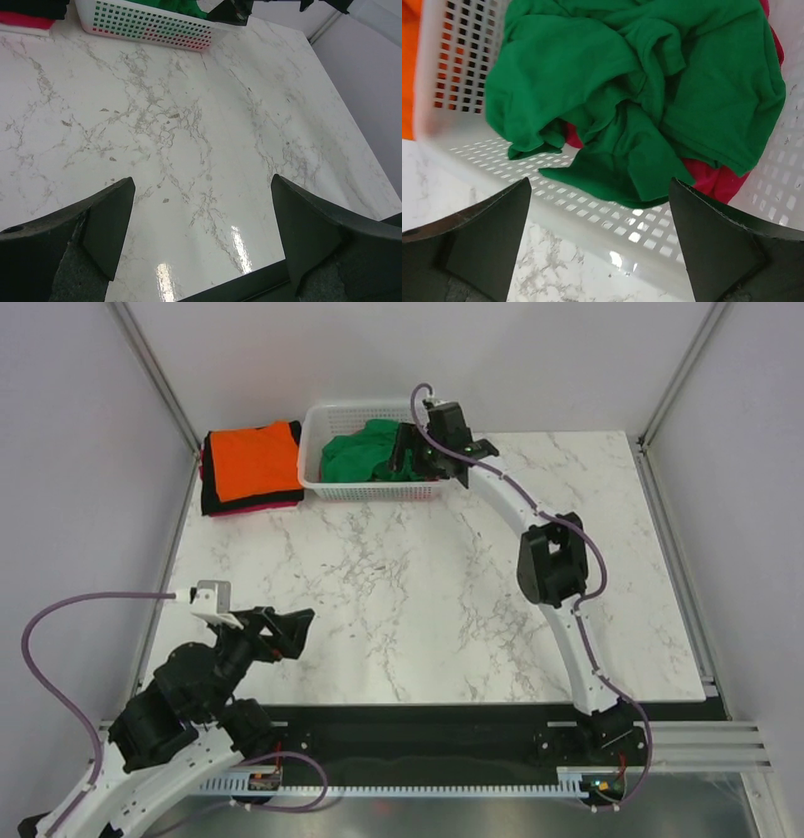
depth at the magenta-pink t-shirt near column 717, row 179 ... 17.3 cm.
nearest to cam (the spot at pixel column 592, row 31|the spot at pixel column 426, row 256) ... The spot at pixel column 426, row 256.
the crumpled bright green t-shirt near column 641, row 94 depth ... 17.4 cm.
camera range to the spot at pixel column 584, row 50 ... 18.0 cm.
